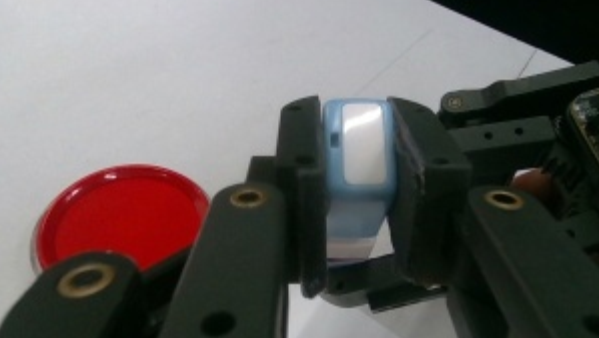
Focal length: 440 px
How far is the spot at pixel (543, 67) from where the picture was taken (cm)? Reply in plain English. The spot at pixel (543, 67) sits 40.2 centimetres from the camera.
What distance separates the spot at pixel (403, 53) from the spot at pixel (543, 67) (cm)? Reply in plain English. The segment joining the spot at pixel (403, 53) and the spot at pixel (543, 67) has a length of 14.4 centimetres.
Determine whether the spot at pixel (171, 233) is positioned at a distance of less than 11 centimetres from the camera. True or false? False
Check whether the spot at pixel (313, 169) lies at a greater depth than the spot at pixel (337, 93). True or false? False
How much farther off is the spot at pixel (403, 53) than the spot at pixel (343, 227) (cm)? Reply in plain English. The difference in camera distance, the spot at pixel (403, 53) minus the spot at pixel (343, 227), is 26.7 centimetres.
